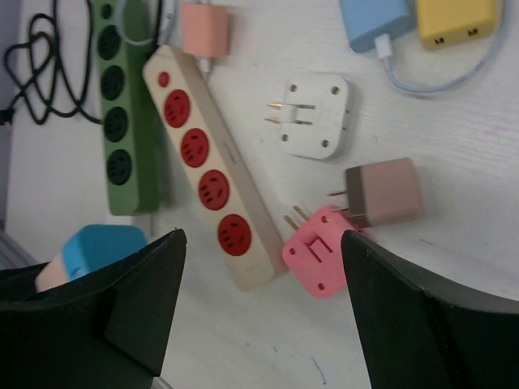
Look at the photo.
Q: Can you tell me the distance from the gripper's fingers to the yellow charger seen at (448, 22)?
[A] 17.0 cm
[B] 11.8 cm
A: A
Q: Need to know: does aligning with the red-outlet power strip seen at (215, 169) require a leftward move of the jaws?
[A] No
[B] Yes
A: B
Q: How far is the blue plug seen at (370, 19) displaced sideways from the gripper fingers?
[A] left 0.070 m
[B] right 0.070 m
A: B
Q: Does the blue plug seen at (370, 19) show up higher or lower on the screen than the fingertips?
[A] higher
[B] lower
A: A
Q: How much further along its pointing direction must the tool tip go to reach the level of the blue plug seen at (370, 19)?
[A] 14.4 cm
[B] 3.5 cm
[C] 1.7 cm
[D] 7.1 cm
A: A
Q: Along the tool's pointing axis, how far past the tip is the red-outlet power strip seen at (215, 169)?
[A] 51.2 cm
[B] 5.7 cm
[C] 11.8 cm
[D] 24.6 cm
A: C
